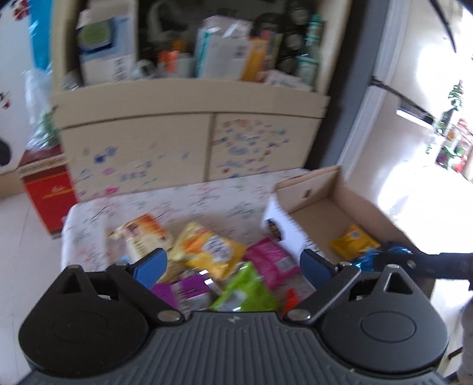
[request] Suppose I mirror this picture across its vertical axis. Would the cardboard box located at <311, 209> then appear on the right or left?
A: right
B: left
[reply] B
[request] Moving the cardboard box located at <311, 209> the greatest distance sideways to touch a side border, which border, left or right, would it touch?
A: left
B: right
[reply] A
